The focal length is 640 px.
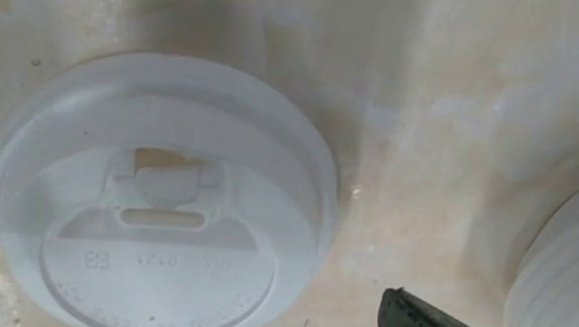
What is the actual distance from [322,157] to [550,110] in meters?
0.053

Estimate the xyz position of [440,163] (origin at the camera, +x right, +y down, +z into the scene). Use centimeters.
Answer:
(3.7, 0.0, 16.6)

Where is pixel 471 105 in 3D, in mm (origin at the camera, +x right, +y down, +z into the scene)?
(41, -13, 155)

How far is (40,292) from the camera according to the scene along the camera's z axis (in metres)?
0.163

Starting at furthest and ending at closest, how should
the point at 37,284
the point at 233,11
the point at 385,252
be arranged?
the point at 385,252, the point at 37,284, the point at 233,11

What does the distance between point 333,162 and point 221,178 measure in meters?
0.030

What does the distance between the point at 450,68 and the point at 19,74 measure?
0.314 feet

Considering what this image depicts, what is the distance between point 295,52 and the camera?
0.142 m

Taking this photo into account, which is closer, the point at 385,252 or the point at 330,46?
the point at 330,46

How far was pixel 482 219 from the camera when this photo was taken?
179 millimetres

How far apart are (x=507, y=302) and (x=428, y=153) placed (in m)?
0.069

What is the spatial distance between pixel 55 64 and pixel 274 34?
0.159ft

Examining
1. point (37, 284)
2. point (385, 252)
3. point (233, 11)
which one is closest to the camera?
point (233, 11)

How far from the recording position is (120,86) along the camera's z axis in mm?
141

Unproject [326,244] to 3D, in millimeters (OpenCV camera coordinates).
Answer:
(9, 22, 175)

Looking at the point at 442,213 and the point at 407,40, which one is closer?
the point at 407,40

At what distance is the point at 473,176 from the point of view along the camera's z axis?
0.169 m

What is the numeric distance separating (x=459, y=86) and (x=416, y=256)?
56 mm

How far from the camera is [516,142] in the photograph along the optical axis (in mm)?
164

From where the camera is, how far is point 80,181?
0.141 meters

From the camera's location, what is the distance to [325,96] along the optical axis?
150 millimetres

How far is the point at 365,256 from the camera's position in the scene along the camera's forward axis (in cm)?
18.5
